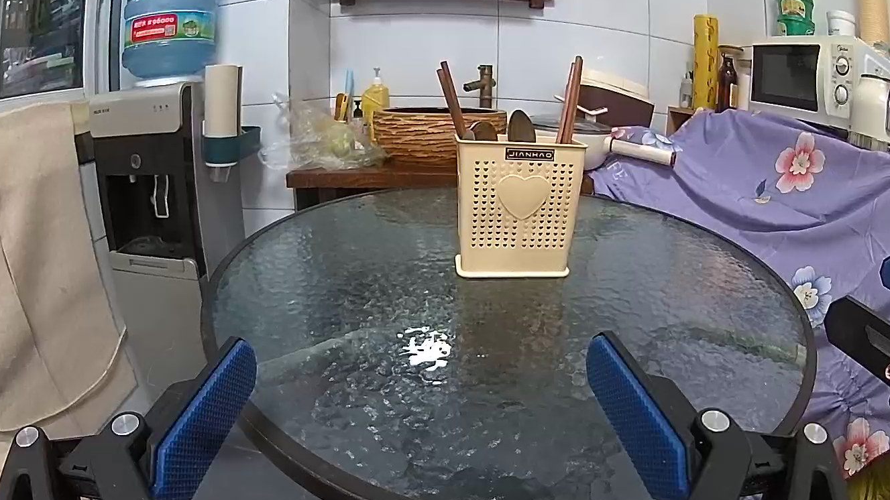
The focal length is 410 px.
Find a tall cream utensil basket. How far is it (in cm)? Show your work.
Pixel: (518, 192)
Edge pixels: (458, 206), (577, 208)
Size in pixels = sqrt((577 - 458)^2 + (208 - 206)^2) = 119 px
Physical size ≈ 13.5 cm
Depth = focal length * physical size / size in pixels = 410 * 13.5 / 119 = 46.5 cm
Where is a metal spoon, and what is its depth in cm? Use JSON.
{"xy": [522, 131], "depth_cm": 46.6}
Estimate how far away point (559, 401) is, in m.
0.272
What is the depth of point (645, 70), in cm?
131.8
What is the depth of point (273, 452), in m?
0.224
